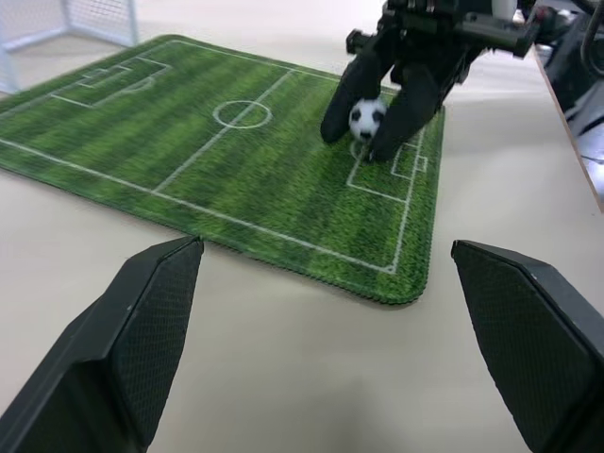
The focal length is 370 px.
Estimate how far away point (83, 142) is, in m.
0.187
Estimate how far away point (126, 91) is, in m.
0.233
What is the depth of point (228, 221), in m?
0.157
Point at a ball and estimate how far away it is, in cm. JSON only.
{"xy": [365, 118], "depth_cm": 19.6}
